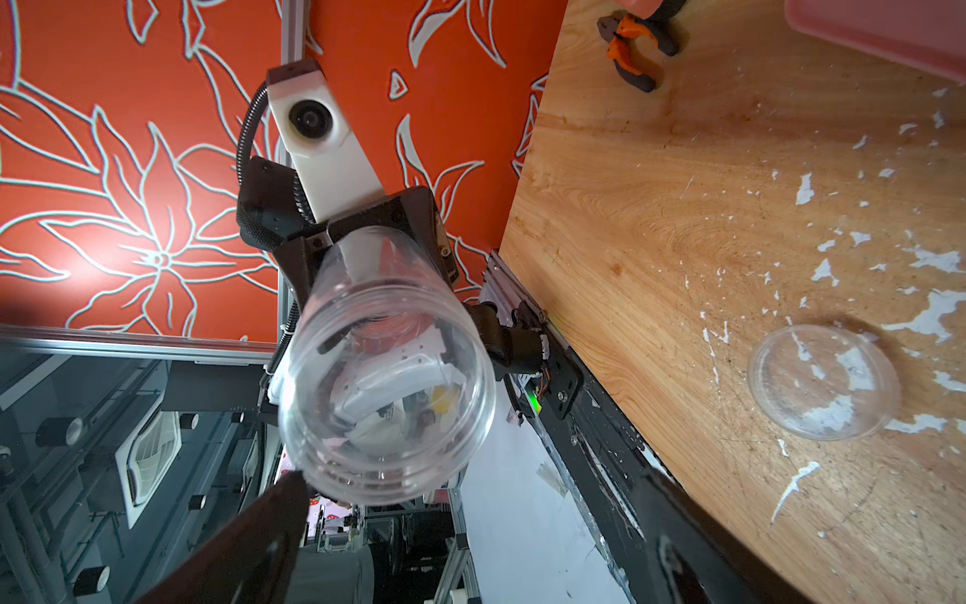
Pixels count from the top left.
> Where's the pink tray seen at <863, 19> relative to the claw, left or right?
right
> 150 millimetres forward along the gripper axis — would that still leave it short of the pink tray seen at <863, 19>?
yes
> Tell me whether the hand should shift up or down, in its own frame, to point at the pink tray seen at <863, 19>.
up
